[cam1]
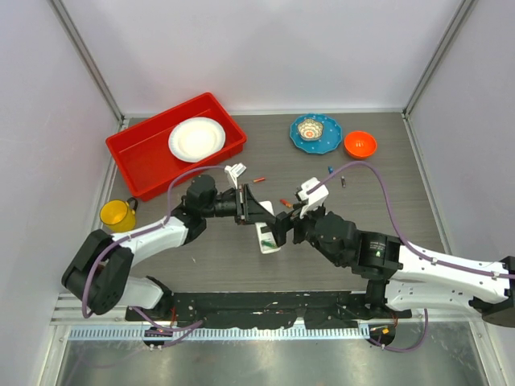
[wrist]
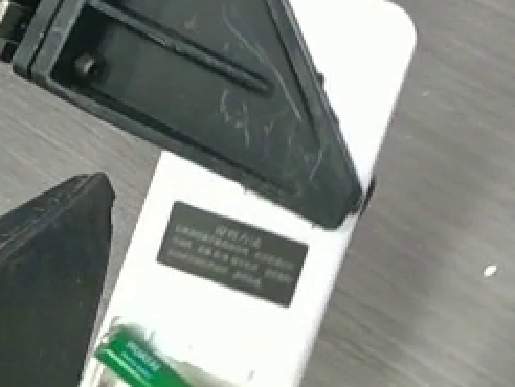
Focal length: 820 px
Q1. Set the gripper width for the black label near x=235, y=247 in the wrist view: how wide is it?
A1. Around 0.017 m

